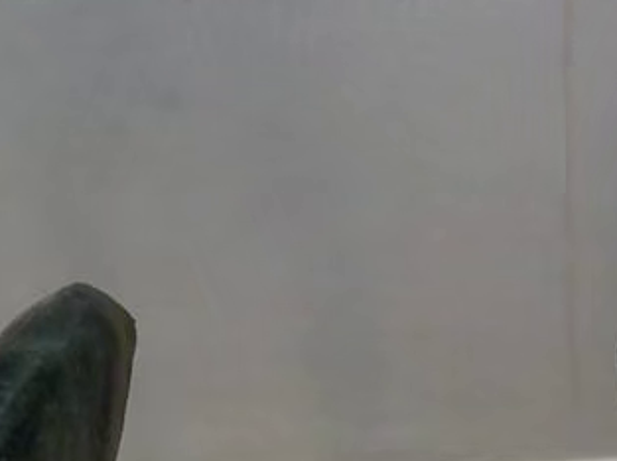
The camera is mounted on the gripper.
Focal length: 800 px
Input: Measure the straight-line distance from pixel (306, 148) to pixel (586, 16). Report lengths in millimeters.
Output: About 347 millimeters
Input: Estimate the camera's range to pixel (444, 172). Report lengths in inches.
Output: About 38.0 inches
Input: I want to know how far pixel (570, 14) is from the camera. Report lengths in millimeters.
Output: About 892 millimeters
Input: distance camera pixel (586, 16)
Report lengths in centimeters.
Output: About 89.2 centimeters
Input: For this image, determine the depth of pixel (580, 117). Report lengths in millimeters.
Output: About 929 millimeters
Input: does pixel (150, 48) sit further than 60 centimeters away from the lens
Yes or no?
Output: Yes
